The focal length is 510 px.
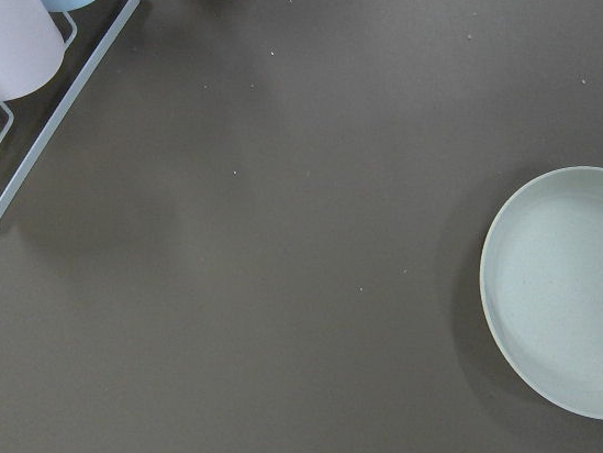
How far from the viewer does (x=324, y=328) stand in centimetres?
40.1

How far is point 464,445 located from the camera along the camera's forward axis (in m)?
0.398

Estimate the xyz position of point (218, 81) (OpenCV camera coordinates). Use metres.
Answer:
(-0.070, -0.121, 0.427)

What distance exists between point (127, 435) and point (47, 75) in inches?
9.99

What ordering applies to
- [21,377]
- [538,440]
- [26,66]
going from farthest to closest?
[538,440]
[21,377]
[26,66]

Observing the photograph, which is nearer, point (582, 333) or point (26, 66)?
point (26, 66)

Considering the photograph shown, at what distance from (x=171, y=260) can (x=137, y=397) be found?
103 millimetres

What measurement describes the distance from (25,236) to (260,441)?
0.234 m

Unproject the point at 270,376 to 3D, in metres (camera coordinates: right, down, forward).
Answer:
(-0.023, 0.114, 0.390)

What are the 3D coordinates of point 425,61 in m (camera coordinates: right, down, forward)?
(0.111, -0.148, 0.454)

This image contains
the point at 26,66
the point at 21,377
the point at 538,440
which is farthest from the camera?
the point at 538,440

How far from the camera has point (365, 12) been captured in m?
0.455

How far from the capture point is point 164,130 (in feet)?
1.359

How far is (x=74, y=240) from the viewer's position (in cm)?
39.0

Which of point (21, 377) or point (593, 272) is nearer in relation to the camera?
point (21, 377)

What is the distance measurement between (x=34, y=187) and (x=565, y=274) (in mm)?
434

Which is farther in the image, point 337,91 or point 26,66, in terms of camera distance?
point 337,91

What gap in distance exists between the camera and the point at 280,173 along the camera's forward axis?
0.419m

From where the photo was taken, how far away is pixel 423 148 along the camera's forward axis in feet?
1.439

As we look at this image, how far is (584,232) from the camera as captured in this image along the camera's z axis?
0.436m

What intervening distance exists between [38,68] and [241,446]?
292 mm

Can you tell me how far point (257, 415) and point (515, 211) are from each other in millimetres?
262

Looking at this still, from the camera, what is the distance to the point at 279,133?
0.425 m
